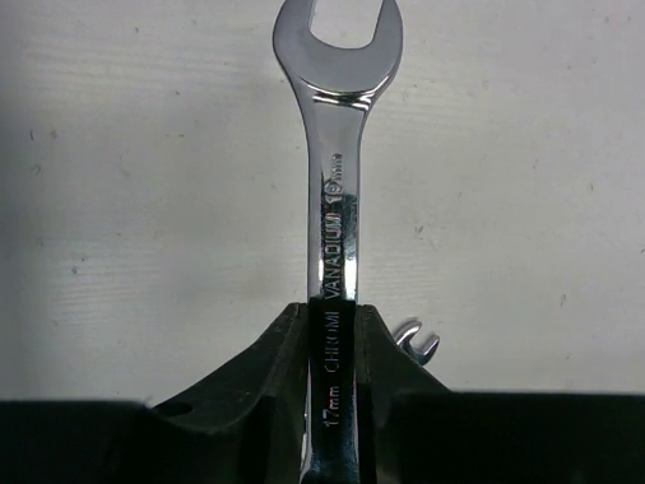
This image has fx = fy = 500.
The range from the camera to the wrench at (332, 190) is 131 mm.
The spot at (10, 259) is at a depth of 217 mm.
Depth-wise, of the spot at (352, 219) and the spot at (623, 52), the nearer is the spot at (352, 219).
The distance from the camera to the spot at (444, 59) is 232 mm.
Relative to the camera, the spot at (527, 99) sits at a depth of 244 mm.
The estimated depth of the spot at (255, 1) from the camera is 212 mm.
